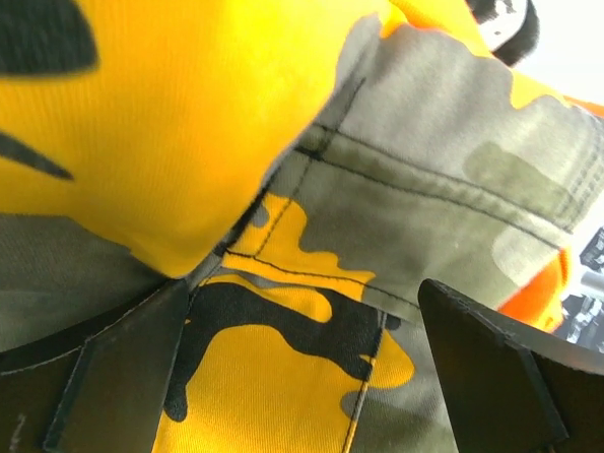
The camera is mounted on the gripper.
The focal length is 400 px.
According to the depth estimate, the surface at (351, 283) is 5.4 in from the camera.
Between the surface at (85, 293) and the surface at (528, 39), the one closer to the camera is the surface at (85, 293).
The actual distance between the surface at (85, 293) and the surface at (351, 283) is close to 3.2 in.
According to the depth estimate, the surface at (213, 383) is 5.3 in from the camera.
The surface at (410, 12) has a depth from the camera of 4.7 in.
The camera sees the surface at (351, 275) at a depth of 5.3 in.
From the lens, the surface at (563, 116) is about 5.0 in away.
